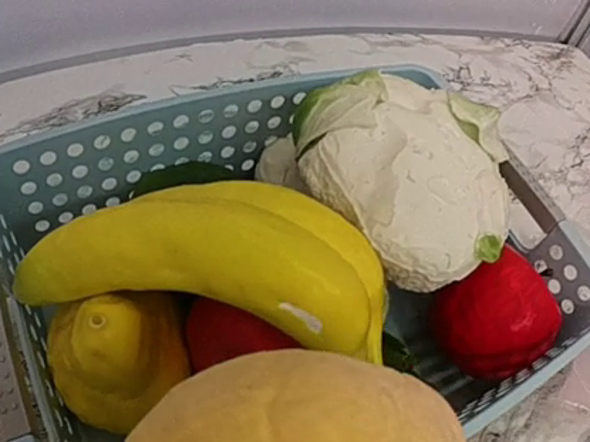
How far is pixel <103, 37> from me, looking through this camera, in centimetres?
41.5
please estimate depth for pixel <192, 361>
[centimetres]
20.7
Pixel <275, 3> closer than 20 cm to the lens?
No
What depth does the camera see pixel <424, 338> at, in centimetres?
27.7
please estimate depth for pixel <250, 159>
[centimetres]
30.8
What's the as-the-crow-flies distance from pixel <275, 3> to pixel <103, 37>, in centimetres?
17.8
